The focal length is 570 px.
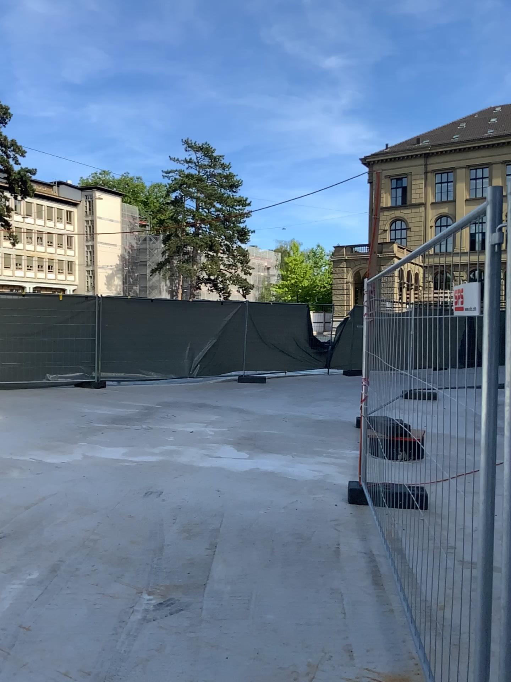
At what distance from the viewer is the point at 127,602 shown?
318 centimetres

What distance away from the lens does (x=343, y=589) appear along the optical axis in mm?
3367

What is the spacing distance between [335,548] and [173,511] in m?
1.40

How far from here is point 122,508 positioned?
181 inches

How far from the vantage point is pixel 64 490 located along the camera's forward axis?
497 centimetres

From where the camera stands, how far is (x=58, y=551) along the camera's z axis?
3.82 metres

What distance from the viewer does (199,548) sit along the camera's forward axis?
12.9ft

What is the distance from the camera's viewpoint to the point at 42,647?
2.74 meters

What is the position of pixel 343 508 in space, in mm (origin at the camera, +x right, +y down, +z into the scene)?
(755, 1487, 4797)

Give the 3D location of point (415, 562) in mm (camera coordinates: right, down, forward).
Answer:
(1050, 1491, 3689)

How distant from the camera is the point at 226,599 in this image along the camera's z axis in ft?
10.6

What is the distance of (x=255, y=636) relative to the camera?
9.42 feet

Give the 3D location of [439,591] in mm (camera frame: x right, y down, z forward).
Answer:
(1058, 1476, 3238)

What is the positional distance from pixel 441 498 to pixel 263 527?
162cm
